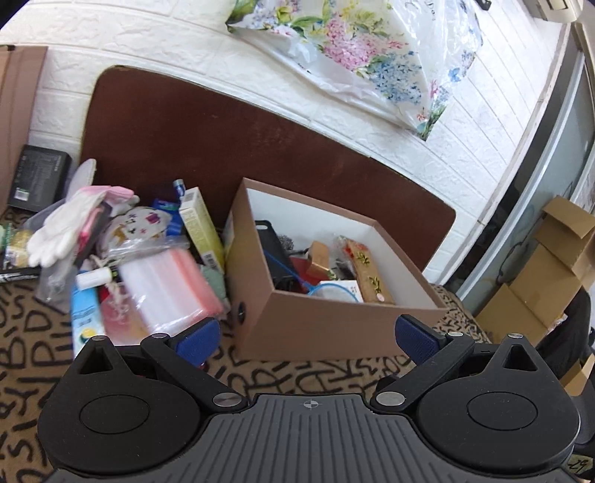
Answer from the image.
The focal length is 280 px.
Prompt: Work out how far pixel column 542, row 285 is from the camera's viewpoint. (Unit: centimetres) Reply in plain English.
Response: The distance between the lens and pixel column 542, row 285 is 96.1 cm.

Prompt: Checking: how far is the brown cardboard box at pixel column 335, row 323 from my camera right now in centimetres? Reply in plain English.
Response: In this image, the depth of the brown cardboard box at pixel column 335, row 323 is roughly 30.6 cm.

Prompt: Ranking pixel column 435, row 145 and pixel column 245, row 305 by distance from the camera, which comes out farther? Reply in plain English.
Response: From the camera's viewpoint, the farther of pixel column 435, row 145 and pixel column 245, row 305 is pixel column 435, row 145.

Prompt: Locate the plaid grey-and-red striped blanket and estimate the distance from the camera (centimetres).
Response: I can't find the plaid grey-and-red striped blanket in this picture.

Prompt: Between pixel column 537, row 255 and the yellow-white carton, which is further from where the shot was taken? Reply in plain English.
Response: Of the yellow-white carton and pixel column 537, row 255, the one sitting further away is pixel column 537, row 255.

